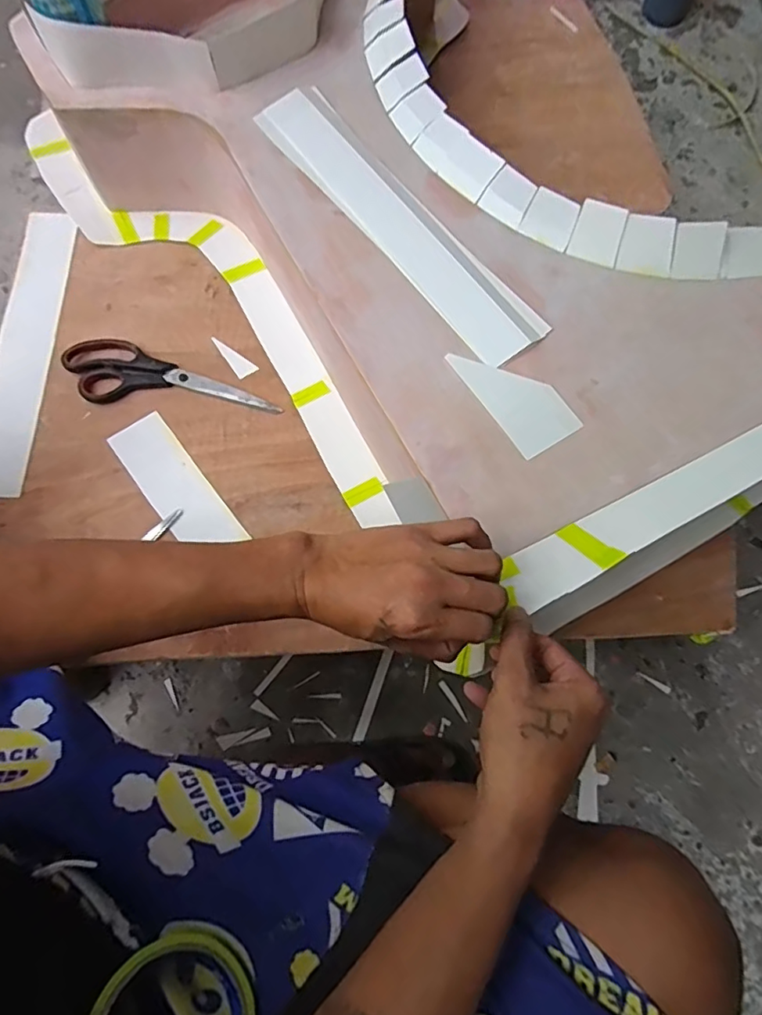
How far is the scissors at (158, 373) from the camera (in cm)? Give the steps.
Edge pixels: (80, 395), (278, 406)
True size across the line of sight ≈ 21.8 cm
Size in pixels = sqrt((278 - 80)^2 + (406 - 395)^2) = 198 px
Focal length ≈ 540 px
Distance from the camera = focal length * true size / size in pixels = 540 * 21.8 / 198 = 59.5 cm
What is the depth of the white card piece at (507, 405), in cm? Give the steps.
Edge pixels: (449, 354), (533, 458)
True size across the line of sight ≈ 11.3 cm
Size in pixels = sqrt((533 - 449)^2 + (458 - 354)^2) = 134 px
Distance from the camera = focal length * true size / size in pixels = 540 * 11.3 / 134 = 45.5 cm
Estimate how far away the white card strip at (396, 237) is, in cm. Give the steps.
Edge pixels: (274, 102), (521, 351)
True size across the line of sight ≈ 32.1 cm
Size in pixels = sqrt((521 - 274)^2 + (351 - 102)^2) = 351 px
Distance from the camera = focal length * true size / size in pixels = 540 * 32.1 / 351 = 49.4 cm
